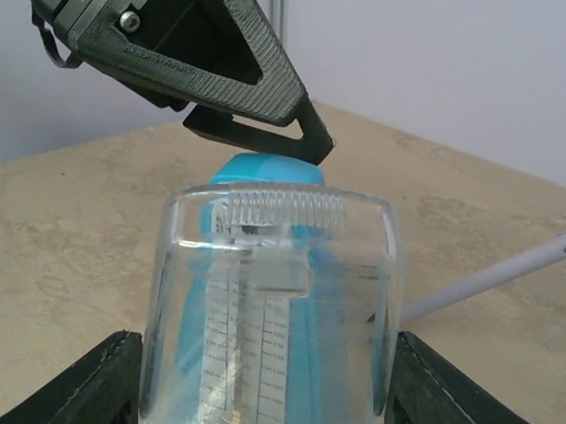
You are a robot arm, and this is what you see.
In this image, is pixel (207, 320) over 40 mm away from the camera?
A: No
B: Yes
B
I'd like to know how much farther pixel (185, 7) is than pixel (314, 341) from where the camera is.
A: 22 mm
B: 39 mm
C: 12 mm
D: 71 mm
D
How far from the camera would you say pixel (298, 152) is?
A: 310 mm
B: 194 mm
B
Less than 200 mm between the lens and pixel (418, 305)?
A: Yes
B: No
B
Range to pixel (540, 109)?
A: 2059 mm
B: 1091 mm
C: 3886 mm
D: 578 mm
D
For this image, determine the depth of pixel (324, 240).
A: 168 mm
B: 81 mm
B
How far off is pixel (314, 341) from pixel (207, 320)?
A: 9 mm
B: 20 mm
B
